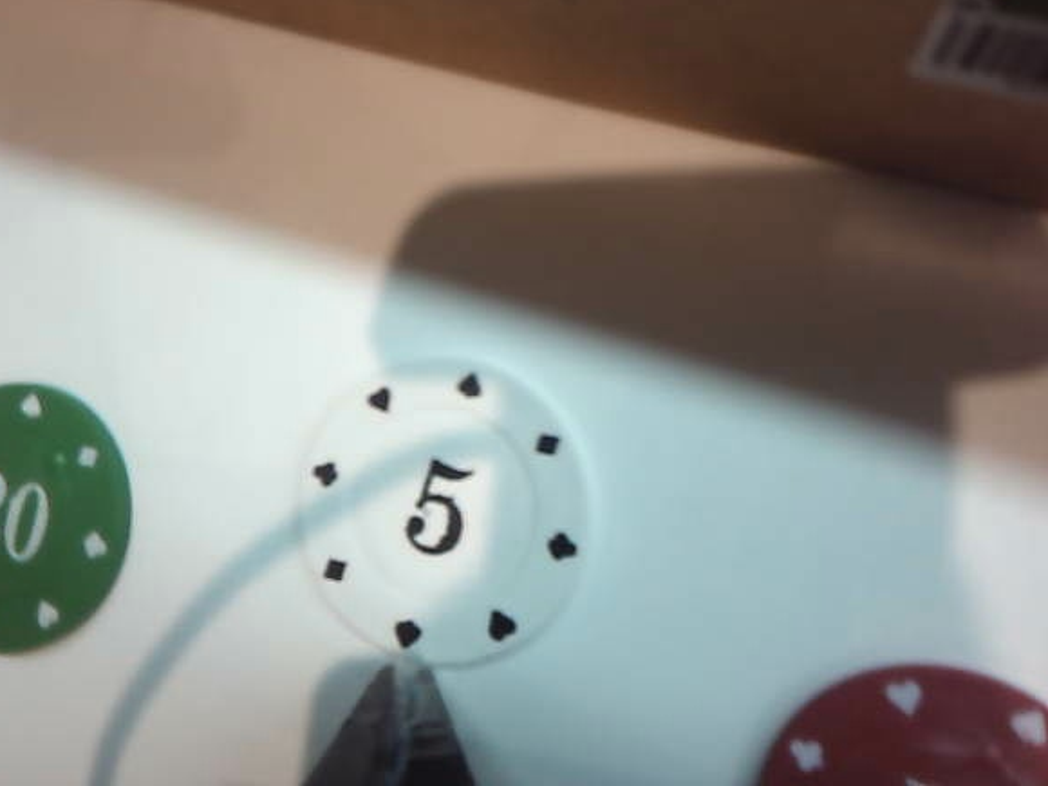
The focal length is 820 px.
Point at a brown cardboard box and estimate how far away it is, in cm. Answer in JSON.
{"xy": [774, 31], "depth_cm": 7.4}
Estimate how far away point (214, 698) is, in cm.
11.2
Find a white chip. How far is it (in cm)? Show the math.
Position in the image: (445, 519)
Edge pixels: (430, 366), (457, 663)
Size in pixels = √((457 − 430)² + (663 − 366)²) = 298 px
Physical size ≈ 3.8 cm
Depth = focal length × physical size / size in pixels = 820 × 3.8 / 298 = 10.5 cm
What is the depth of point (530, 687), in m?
0.102
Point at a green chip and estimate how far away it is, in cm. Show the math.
Position in the image: (15, 505)
Edge pixels: (16, 385), (16, 651)
Size in pixels = 651 − 385 = 266 px
Physical size ≈ 3.8 cm
Depth = focal length × physical size / size in pixels = 820 × 3.8 / 266 = 11.7 cm
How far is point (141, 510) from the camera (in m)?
0.117
